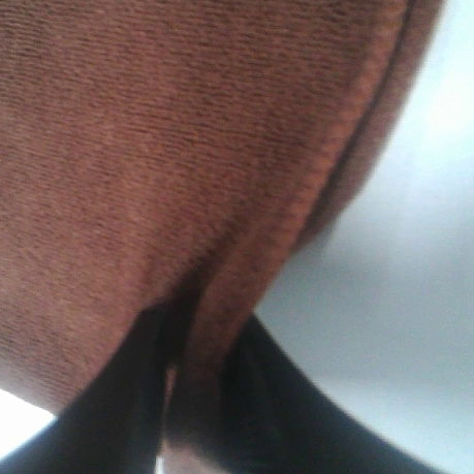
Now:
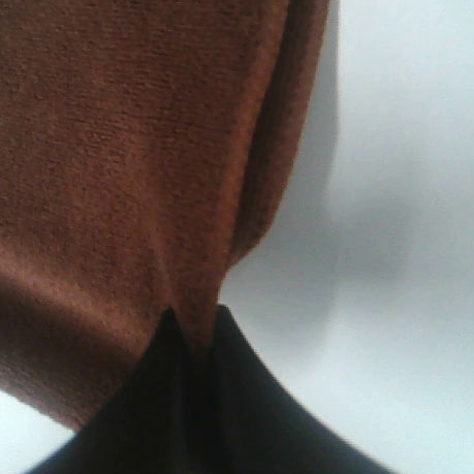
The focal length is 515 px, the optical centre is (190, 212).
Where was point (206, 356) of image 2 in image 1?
on the gripper
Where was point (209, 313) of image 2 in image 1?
on the gripper
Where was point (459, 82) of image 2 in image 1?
out of view
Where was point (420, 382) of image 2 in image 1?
out of view
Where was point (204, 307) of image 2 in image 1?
on the gripper
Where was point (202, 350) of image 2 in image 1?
on the gripper
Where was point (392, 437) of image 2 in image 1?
out of view
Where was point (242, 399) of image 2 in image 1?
on the gripper
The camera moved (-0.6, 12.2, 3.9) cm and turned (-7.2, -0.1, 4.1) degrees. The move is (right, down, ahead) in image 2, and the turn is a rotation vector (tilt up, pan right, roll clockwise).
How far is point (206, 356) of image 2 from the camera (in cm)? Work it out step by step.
Match in image 1: it moves with the camera, so can't triangulate
Depth ≈ 9.6 cm
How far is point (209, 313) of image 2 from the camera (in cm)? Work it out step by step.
Match in image 1: it moves with the camera, so can't triangulate
Depth ≈ 11.0 cm
